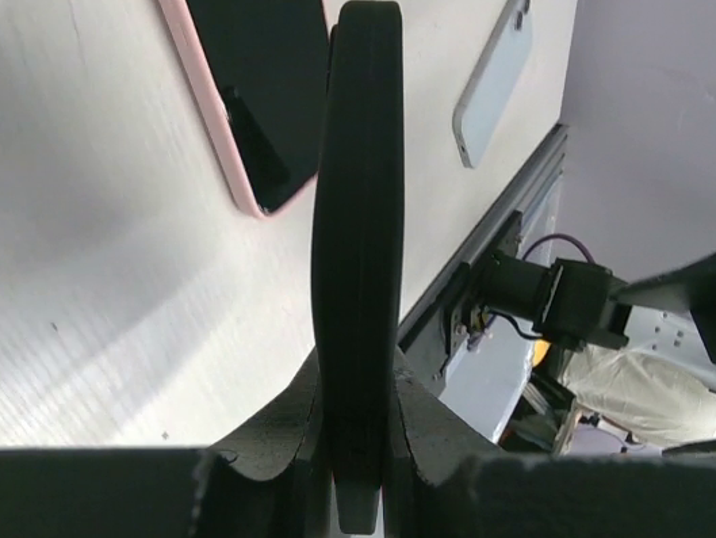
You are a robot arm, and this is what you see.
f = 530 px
| the point at <144, 209> distance from lens (centimetres) | 20 |
| farthest of the point at <20, 87> and the point at <241, 289> | point at <241, 289> |
| larger camera distance the point at <38, 427> or the point at <609, 365> | point at <609, 365> |
| distance from camera to the point at <103, 385> (centimetres) | 20 |
| the point at <113, 370> distance from lens (centimetres) | 20 |
